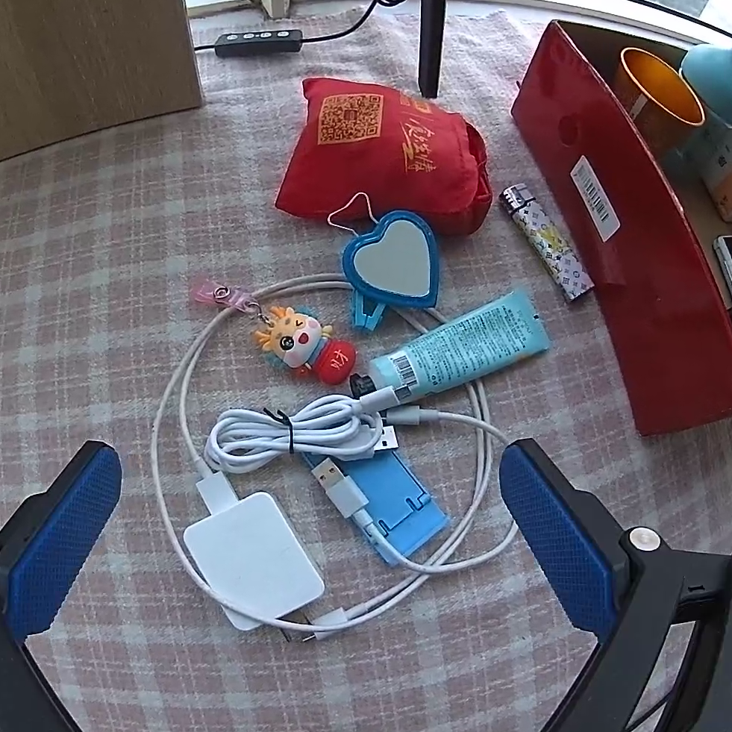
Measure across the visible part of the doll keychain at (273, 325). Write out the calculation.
Physical size ≈ 2.5 cm
Edge pixels: (261, 351), (283, 307)
Size in the image = √((283 - 261)² + (351 - 307)²) = 49 px
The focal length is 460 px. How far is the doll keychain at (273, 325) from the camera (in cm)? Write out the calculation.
Distance = focal length × physical size / size in the image = 460 × 2.5 / 49 = 23.5 cm
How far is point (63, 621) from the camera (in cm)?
17.5
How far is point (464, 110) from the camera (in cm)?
30.0
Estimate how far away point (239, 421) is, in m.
0.206
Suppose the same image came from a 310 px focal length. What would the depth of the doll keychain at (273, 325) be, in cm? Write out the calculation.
Distance = focal length × physical size / size in the image = 310 × 2.5 / 49 = 15.8 cm
